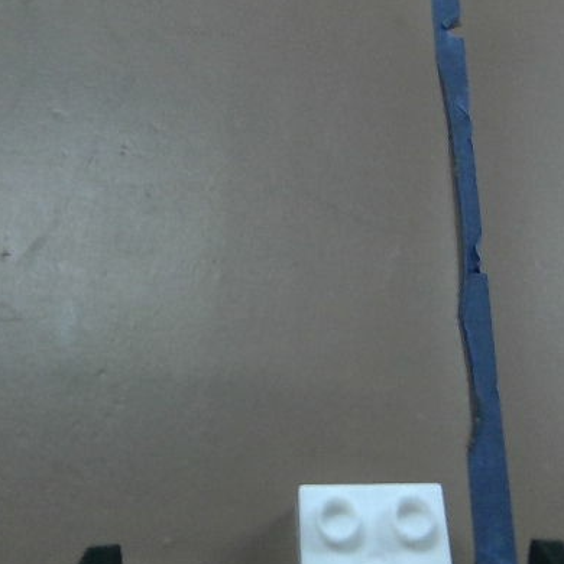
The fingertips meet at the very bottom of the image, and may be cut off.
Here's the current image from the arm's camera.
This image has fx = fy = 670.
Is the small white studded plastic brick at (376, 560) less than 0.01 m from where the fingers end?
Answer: No
